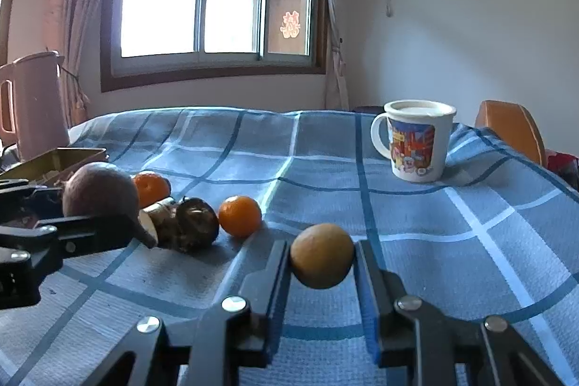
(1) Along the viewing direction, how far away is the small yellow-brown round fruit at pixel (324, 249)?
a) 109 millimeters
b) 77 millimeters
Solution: a
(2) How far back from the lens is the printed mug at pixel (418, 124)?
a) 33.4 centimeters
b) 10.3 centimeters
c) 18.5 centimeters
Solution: a
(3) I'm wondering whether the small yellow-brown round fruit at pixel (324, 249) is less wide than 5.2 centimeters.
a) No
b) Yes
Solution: b
